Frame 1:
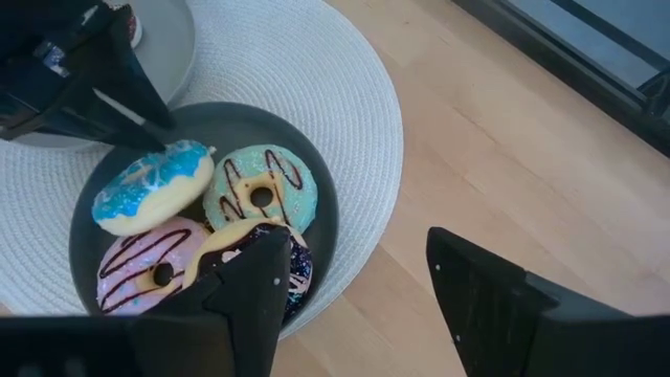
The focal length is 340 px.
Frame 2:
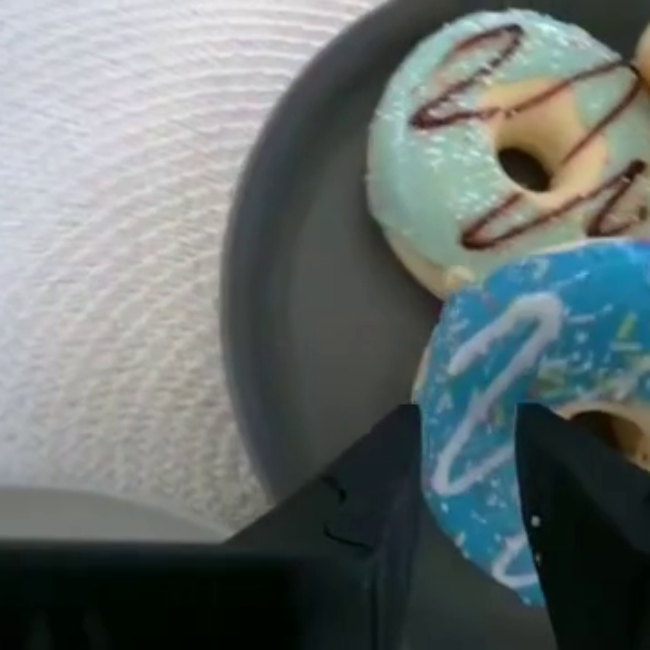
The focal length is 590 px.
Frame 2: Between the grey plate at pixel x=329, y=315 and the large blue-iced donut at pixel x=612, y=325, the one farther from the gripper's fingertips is the grey plate.
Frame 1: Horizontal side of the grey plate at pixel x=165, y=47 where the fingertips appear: right
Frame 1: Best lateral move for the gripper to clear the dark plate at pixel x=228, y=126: right.
